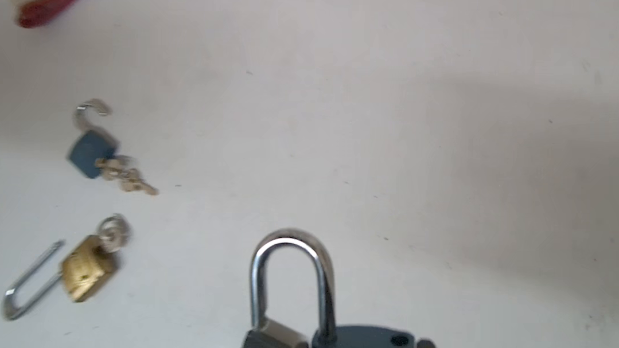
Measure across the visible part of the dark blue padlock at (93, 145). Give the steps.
Real size ≈ 5.8 cm
Opposite edges: (89, 178), (100, 100)
Size in pixels = sqrt((100 - 89)^2 + (178 - 100)^2) = 79 px
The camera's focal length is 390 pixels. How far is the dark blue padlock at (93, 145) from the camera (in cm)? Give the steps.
Distance from the camera = focal length * real size / size in pixels = 390 * 5.8 / 79 = 28.6 cm
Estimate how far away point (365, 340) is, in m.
0.09
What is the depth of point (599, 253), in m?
0.19
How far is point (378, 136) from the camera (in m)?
0.23
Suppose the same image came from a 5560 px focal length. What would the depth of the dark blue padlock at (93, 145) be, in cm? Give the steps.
Distance from the camera = focal length * real size / size in pixels = 5560 * 5.8 / 79 = 408.2 cm
